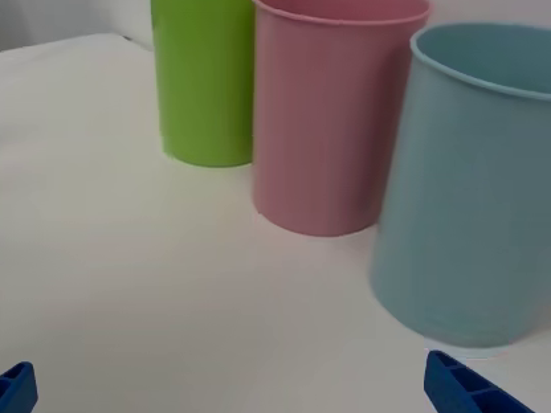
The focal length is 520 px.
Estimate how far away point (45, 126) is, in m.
0.749
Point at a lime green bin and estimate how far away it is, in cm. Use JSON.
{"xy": [203, 25], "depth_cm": 55.6}
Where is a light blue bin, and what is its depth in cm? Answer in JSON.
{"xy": [465, 223], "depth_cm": 36.8}
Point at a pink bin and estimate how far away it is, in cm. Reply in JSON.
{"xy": [329, 78], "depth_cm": 44.9}
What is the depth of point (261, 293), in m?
0.483
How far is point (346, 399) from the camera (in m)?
0.391
